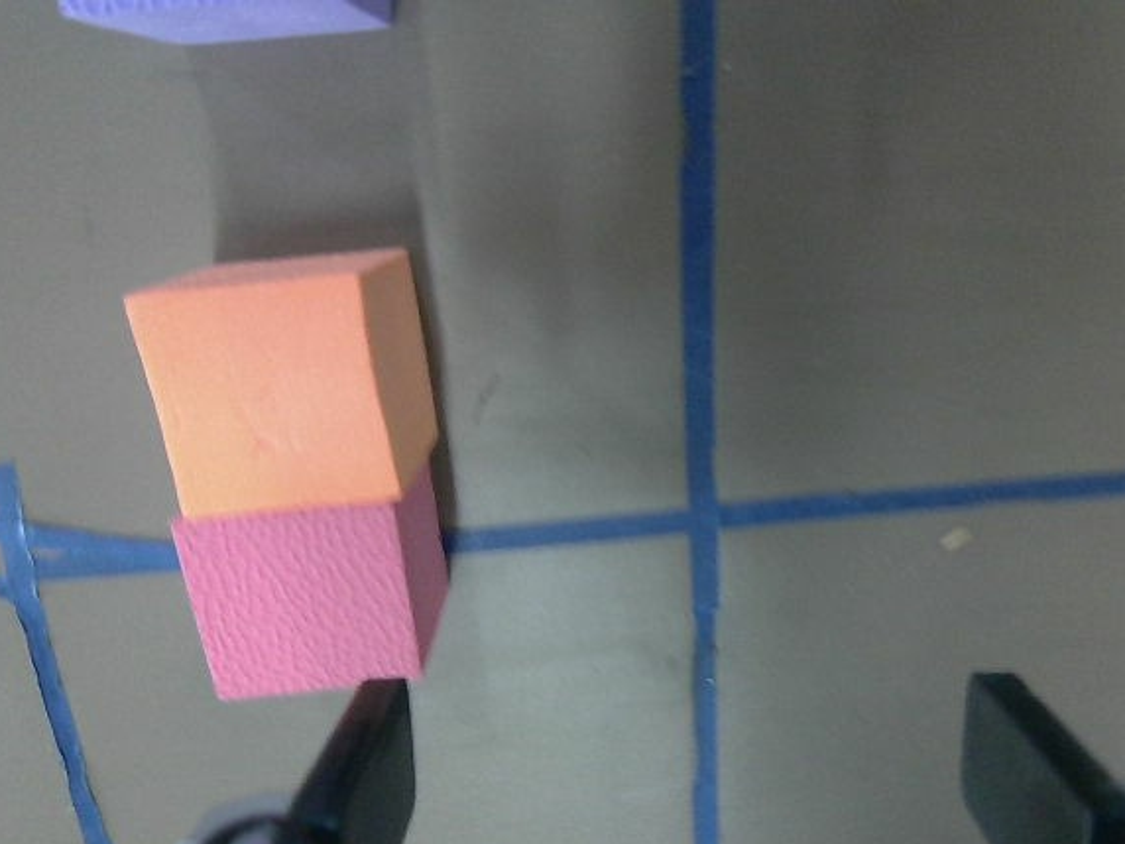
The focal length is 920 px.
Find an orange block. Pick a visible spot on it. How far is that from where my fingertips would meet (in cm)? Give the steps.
Where the fingertips would meet: pixel (687, 692), depth ≈ 15.9 cm
Orange block: pixel (284, 364), depth ≈ 20.8 cm
Forward = object depth - fingertip depth = 20.8 - 15.9 = 4.9 cm
Right of the fingertips ≈ -8.8 cm
Down from the fingertips ≈ -6.2 cm
Straight-line distance = √(forward² + right² + down²) = √(4.9² + (-8.8)² + (-6.2)²) = 11.8 cm
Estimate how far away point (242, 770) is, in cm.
29.7
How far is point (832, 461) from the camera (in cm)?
27.4
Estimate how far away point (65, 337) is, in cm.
24.9
